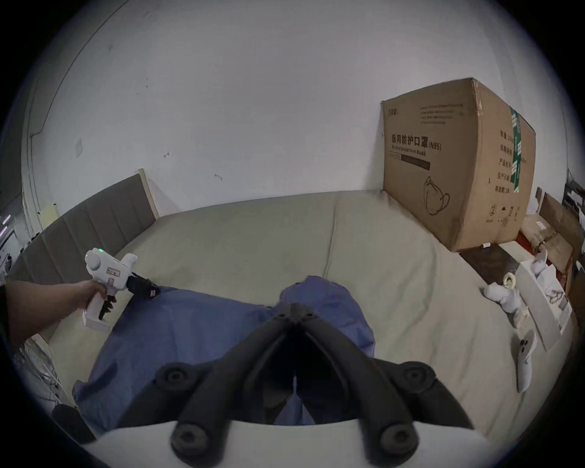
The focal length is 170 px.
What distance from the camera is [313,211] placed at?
685mm

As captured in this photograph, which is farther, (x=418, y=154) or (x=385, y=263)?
(x=418, y=154)

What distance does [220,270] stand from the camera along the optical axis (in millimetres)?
435

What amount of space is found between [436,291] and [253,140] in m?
0.953

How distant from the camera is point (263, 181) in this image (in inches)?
35.76

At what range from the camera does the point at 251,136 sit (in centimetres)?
78.6

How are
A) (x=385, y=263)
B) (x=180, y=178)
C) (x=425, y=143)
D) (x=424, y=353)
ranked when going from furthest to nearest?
(x=180, y=178), (x=425, y=143), (x=385, y=263), (x=424, y=353)

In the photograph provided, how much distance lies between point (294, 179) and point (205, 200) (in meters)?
0.560

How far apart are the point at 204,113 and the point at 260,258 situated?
85.6cm

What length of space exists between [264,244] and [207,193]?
2.192 feet

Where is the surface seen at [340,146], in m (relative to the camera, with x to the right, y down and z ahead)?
(0.245, -0.451, 0.794)

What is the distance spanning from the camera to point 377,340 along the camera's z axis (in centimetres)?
22.8

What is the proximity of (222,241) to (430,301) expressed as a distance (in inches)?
24.25

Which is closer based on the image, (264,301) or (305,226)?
(264,301)

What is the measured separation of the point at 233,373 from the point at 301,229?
0.533 metres

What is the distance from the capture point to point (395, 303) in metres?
0.281

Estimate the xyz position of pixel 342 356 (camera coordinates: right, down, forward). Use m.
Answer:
(0.020, 0.050, 0.057)

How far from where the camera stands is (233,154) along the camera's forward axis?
83.7 centimetres

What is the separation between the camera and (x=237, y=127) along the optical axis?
2.497 feet

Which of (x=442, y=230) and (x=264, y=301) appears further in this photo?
(x=442, y=230)

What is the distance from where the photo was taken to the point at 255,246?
515 mm

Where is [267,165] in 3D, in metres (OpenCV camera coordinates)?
(-0.131, -0.365, 0.863)

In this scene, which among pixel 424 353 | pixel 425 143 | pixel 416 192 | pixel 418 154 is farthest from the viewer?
pixel 416 192
